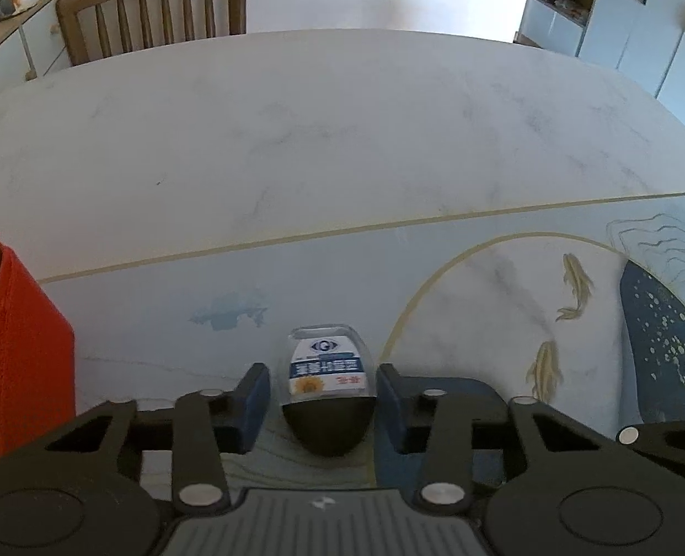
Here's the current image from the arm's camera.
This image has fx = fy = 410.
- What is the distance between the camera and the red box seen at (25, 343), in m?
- I'd say 0.120 m.
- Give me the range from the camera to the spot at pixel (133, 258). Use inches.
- The camera is 7.9 in from the spot at pixel (133, 258).
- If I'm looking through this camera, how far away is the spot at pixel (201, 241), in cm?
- 21.0 cm.
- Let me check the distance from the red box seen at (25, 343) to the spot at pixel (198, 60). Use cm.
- Estimated: 32.2 cm.
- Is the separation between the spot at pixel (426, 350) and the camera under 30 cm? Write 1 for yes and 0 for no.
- 1
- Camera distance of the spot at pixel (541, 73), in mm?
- I'd estimate 391 mm.
